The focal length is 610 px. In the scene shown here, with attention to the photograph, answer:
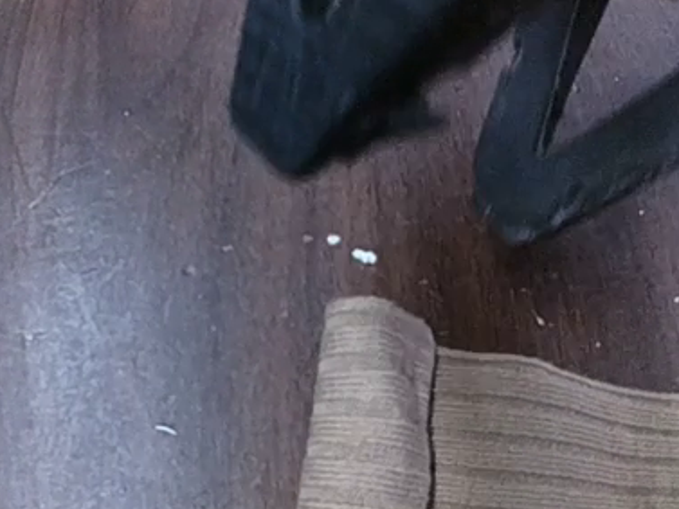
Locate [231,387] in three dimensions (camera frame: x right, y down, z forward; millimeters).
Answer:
(-20, 25, 110)

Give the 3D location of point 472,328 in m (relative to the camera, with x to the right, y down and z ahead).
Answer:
(0.026, 0.015, 0.119)

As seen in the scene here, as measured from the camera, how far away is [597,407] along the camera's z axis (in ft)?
0.371

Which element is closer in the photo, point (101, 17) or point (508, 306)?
point (508, 306)

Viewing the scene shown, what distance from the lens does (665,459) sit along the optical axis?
110mm

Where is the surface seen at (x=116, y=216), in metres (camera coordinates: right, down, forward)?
(-0.047, -0.008, 0.122)

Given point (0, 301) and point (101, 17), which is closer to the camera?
point (0, 301)

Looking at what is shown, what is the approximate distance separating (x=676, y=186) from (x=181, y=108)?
0.122 m

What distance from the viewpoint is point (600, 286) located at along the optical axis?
12.5cm

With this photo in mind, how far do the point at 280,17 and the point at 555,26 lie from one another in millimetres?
64

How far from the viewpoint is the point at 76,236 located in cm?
12.0

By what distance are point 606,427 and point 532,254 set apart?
4.0cm

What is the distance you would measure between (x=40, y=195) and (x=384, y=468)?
0.092 m

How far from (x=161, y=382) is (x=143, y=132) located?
2.24 inches

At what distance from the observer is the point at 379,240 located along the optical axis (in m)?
0.125

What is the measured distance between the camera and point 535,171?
0.101 metres

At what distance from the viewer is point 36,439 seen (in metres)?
0.103

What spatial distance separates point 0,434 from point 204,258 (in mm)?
54

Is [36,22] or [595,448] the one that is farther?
[36,22]

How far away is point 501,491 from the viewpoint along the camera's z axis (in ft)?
0.345

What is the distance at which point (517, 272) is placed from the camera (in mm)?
124
